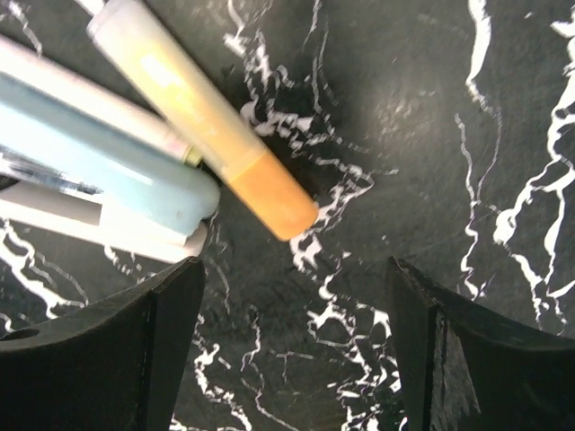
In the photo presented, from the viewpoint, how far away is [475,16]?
5.94 inches

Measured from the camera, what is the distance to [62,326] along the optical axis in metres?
0.083

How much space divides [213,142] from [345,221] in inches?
3.07

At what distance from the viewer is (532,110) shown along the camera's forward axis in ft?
0.551

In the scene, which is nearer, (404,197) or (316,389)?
(404,197)

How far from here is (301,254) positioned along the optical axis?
21.0cm

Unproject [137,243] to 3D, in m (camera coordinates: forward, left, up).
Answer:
(0.176, 0.066, -0.012)

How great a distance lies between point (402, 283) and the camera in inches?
4.61

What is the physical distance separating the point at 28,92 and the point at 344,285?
172 millimetres

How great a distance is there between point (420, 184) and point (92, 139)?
14.6 centimetres

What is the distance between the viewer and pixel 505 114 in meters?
0.169

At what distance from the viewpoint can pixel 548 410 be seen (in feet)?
0.168

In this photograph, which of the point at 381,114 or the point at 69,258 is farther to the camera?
the point at 69,258

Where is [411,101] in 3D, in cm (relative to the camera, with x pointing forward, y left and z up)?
(16.8, -5.5, 5.0)

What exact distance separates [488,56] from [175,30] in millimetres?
129

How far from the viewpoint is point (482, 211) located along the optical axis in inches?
7.64

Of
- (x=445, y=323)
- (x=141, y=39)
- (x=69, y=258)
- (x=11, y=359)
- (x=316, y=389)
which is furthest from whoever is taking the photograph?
(x=316, y=389)
